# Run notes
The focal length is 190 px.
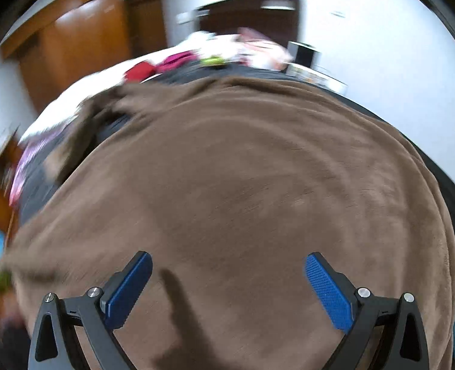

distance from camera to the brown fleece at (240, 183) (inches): 6.5
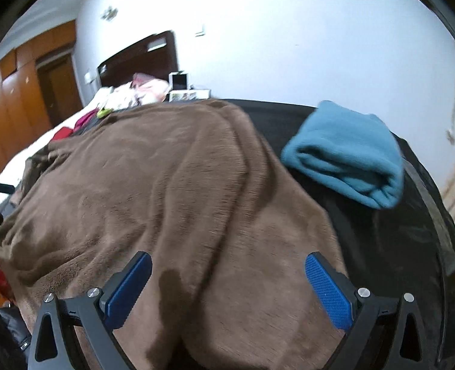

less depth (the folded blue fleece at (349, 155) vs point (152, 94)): folded blue fleece at (349, 155)
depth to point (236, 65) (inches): 38.4
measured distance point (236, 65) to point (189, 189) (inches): 42.5
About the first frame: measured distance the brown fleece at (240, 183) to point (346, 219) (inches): 4.0
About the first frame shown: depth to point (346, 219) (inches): 5.3
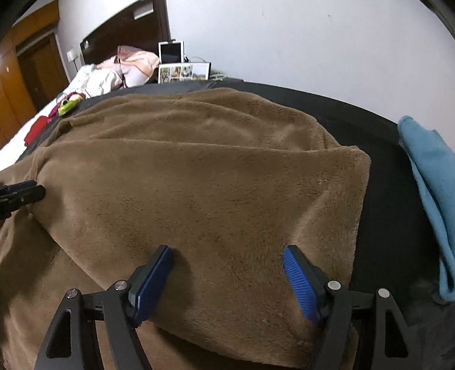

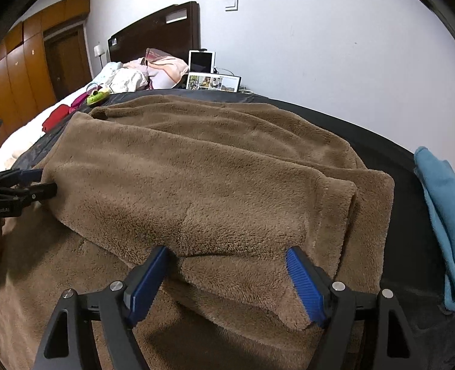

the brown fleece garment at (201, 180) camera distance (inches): 5.8
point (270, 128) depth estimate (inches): 9.5
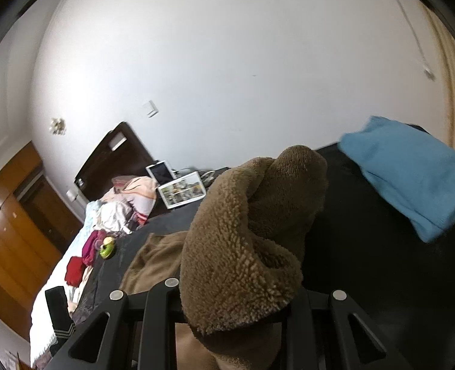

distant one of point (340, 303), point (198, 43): point (198, 43)
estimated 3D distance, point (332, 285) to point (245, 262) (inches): 8.0
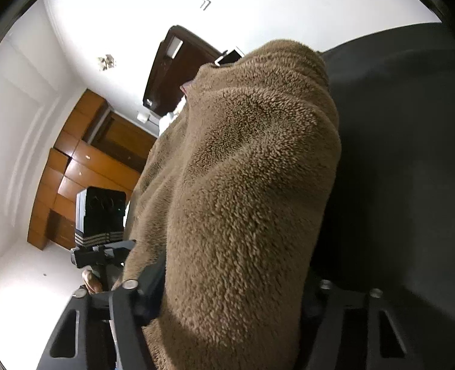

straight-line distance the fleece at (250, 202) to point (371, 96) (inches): 5.9
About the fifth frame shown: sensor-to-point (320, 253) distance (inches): 9.2
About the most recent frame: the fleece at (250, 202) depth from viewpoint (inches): 2.3
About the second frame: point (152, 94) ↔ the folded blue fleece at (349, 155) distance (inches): 52.4
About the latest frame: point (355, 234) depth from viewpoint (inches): 3.4
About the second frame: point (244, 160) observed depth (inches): 8.6
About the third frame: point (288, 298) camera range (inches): 3.3
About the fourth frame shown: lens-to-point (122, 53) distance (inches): 57.3
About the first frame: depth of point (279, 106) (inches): 10.2
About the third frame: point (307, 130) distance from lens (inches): 7.4
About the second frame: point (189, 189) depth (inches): 7.9
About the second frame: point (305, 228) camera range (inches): 5.9
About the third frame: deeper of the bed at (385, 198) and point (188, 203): bed at (385, 198)
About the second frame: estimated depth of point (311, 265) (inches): 3.8
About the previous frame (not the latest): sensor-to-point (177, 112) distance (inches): 38.8
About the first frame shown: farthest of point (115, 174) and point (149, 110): point (149, 110)
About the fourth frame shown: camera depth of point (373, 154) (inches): 9.5
